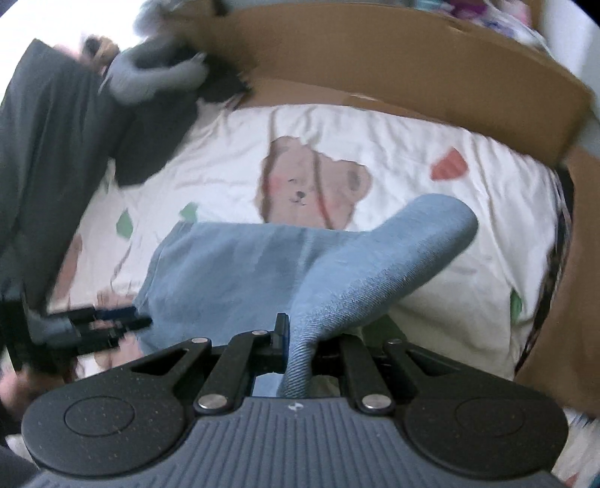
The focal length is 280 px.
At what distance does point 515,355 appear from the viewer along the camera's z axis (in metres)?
0.25

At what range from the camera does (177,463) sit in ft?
0.11

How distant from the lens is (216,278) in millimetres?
385

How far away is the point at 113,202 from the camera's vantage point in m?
0.58

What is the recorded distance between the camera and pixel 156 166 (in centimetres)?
55.3

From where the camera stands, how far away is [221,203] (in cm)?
48.0

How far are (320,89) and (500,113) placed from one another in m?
0.39

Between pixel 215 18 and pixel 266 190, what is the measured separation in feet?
1.64

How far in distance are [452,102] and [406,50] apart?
12.1cm

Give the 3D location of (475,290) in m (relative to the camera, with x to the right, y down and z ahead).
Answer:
(0.237, 0.052, 0.309)

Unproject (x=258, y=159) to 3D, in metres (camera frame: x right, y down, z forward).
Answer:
(-0.068, -0.169, 0.490)

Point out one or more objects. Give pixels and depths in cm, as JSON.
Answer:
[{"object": "brown cardboard box wall", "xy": [412, 63], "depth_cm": 36.8}, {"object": "grey garment", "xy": [149, 75], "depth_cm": 48.9}, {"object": "blue garment", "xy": [224, 270], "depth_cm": 38.7}, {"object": "sheet", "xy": [500, 256], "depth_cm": 30.9}]

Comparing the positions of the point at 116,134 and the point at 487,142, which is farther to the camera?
the point at 116,134

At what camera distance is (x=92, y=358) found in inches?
16.79

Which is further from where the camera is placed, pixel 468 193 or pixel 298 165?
pixel 298 165

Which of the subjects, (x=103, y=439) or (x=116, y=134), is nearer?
(x=103, y=439)

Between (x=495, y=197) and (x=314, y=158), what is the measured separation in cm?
31.0

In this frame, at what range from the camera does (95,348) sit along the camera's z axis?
0.748 feet
